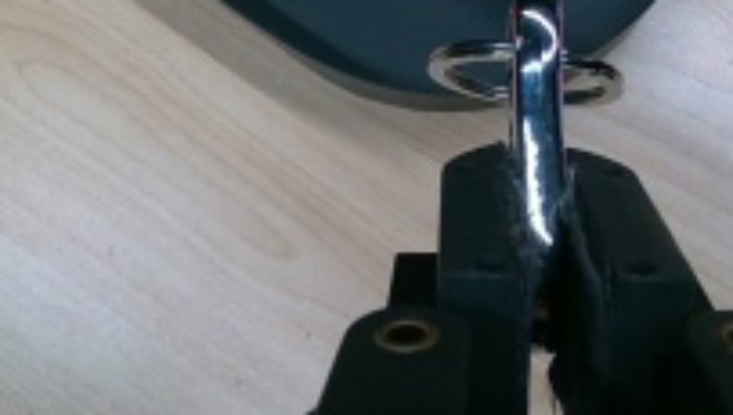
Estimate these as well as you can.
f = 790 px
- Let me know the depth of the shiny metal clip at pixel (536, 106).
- Maybe 8.3 cm.
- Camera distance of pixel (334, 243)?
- Looks like 24.2 cm.
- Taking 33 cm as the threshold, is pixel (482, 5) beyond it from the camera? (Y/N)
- N.
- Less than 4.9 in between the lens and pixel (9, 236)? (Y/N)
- N.
